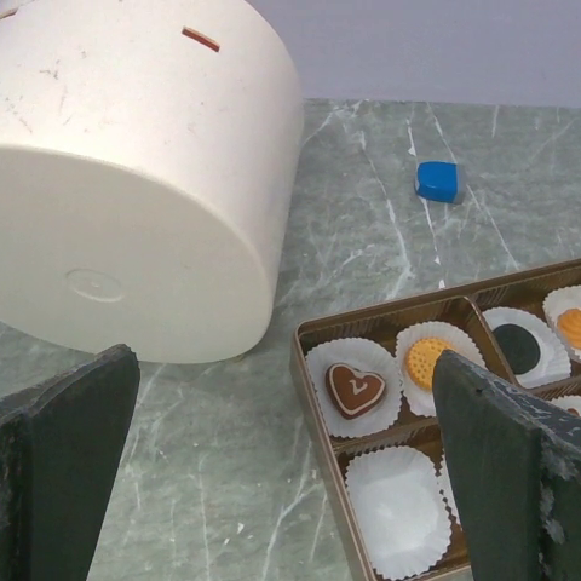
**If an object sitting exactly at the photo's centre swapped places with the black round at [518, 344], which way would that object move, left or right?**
Right

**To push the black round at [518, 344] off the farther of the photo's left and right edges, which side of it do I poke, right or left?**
Right

